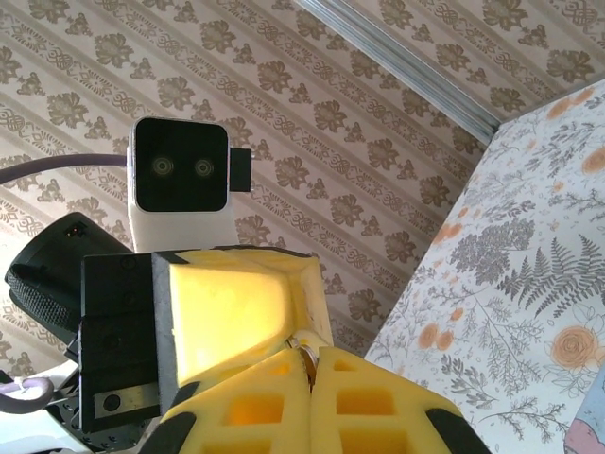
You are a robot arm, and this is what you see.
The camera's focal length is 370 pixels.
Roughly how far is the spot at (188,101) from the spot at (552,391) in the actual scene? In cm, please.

70.6cm

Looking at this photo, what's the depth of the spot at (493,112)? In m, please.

0.767m

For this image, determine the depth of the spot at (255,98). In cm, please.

73.4cm

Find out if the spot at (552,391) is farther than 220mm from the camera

Yes

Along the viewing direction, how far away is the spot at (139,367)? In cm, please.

14.6cm

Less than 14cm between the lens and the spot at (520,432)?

No

